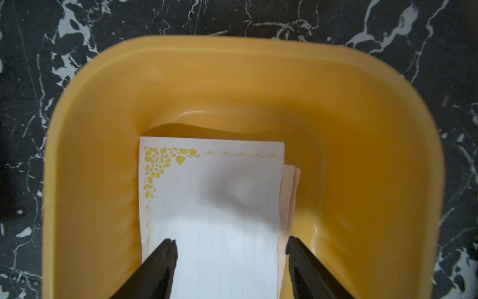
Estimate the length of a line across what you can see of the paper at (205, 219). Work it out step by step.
True span ~ 10.5 cm
Edge pixels: (139, 217), (291, 222)
Apparent span = sqrt((291 - 139)**2 + (222 - 217)**2) = 152 px
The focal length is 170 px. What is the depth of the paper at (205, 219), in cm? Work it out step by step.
Depth = focal length * true span / apparent span = 170 * 10.5 / 152 = 11.7 cm
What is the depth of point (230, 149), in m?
0.116
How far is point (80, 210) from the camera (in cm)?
8.4
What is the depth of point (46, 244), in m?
0.074
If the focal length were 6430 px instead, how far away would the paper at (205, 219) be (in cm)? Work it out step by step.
Depth = focal length * true span / apparent span = 6430 * 10.5 / 152 = 444.2 cm
